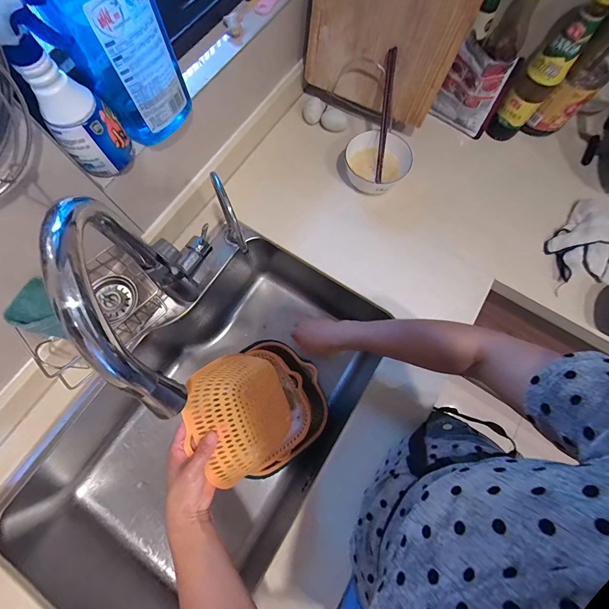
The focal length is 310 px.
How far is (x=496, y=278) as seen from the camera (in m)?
0.603

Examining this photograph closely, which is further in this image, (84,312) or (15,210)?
(15,210)

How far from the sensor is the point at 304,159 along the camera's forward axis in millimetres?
662

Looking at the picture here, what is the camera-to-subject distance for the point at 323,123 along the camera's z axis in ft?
2.183

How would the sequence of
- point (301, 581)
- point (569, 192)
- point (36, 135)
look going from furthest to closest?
1. point (569, 192)
2. point (301, 581)
3. point (36, 135)

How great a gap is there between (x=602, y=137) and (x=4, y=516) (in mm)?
1339

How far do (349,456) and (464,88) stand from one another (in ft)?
2.458

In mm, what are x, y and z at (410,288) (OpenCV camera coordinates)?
(207, -34, 612)

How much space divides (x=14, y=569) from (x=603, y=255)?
115.2cm

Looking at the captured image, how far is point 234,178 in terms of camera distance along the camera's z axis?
0.637 meters

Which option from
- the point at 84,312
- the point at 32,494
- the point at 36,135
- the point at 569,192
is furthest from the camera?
the point at 569,192

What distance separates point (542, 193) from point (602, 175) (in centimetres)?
13.5

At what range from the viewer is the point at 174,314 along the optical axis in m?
0.602

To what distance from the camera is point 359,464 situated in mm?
567

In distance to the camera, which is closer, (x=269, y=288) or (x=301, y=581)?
(x=301, y=581)

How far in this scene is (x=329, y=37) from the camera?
554 millimetres

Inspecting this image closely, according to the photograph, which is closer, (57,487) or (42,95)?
(42,95)

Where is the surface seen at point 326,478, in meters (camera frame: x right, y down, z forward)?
(0.037, 0.303, 0.563)

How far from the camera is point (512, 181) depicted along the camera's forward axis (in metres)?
0.705

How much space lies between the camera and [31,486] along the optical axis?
593 mm

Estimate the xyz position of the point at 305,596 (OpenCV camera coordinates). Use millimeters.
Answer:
(0, 428, 482)

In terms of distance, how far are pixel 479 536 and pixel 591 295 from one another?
58.0 cm

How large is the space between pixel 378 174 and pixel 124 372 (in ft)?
1.862
